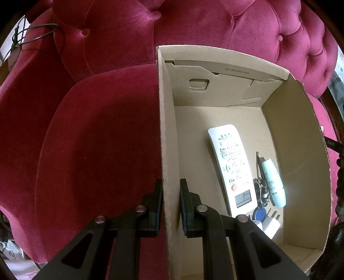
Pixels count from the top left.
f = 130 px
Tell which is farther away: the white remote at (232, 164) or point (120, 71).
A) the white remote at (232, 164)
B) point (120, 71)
B
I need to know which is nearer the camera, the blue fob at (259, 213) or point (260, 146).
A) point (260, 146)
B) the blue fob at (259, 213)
B
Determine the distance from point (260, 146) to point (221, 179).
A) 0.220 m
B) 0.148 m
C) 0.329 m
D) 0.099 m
D
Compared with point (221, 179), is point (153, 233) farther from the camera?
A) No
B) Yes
A
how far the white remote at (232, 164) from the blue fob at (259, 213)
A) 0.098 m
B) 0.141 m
A
